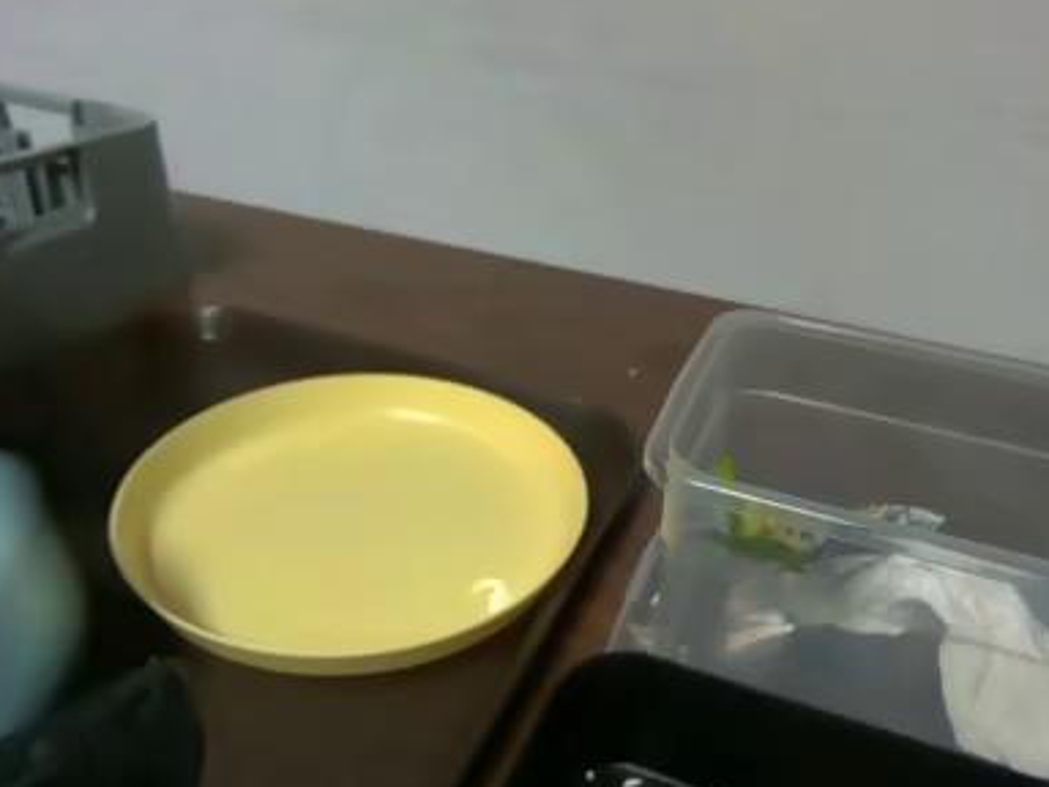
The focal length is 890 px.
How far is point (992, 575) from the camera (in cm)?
26.2
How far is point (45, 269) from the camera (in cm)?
46.9
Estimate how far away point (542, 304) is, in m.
0.584
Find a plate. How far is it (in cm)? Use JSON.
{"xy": [348, 515], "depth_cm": 37.4}
